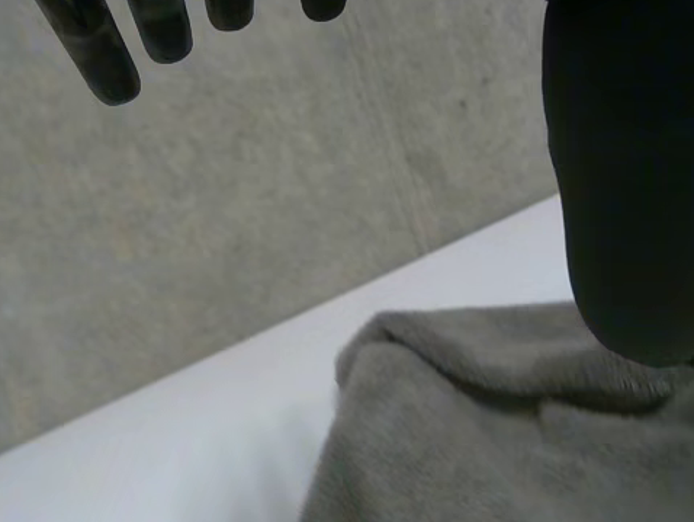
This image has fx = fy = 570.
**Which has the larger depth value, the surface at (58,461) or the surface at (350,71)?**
The surface at (350,71).

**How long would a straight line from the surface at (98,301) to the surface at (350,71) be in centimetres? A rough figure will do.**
Approx. 36cm.

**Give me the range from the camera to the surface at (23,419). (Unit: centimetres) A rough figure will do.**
Approx. 59cm.

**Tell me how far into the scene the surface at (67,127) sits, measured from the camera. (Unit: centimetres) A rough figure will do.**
Approx. 54cm.

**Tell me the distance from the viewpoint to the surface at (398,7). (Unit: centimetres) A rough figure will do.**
Approx. 61cm.

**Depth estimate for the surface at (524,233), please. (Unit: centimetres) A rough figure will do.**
Approx. 64cm.

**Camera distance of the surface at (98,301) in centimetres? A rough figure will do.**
Approx. 58cm.

